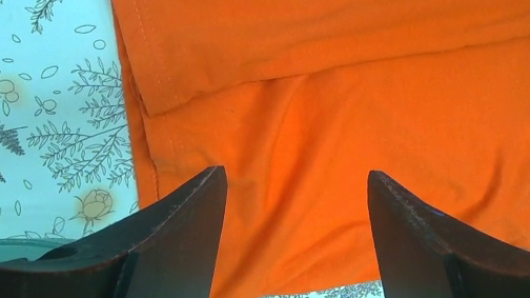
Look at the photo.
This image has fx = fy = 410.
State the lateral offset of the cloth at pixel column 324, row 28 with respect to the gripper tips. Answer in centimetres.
1.7 cm to the right or so.
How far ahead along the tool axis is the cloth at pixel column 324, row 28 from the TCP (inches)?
Still 5.2 in.
